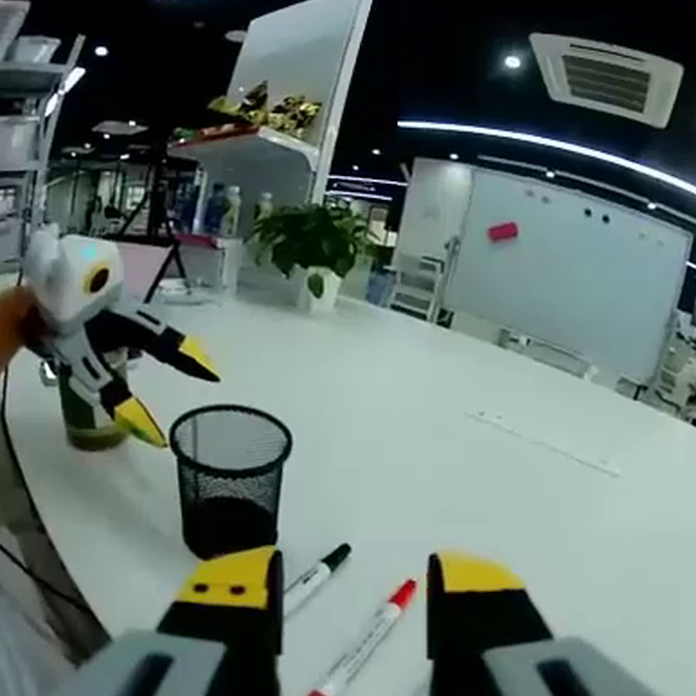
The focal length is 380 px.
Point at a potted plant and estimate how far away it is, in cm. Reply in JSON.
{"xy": [313, 241], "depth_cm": 97.4}
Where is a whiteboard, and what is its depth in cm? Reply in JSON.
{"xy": [588, 274], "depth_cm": 115.0}
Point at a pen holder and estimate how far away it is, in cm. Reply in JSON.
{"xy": [229, 448], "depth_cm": 29.2}
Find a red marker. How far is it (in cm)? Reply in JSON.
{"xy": [358, 655], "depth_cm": 19.0}
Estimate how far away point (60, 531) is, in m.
0.22
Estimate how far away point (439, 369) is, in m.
0.82
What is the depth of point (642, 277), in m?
1.03
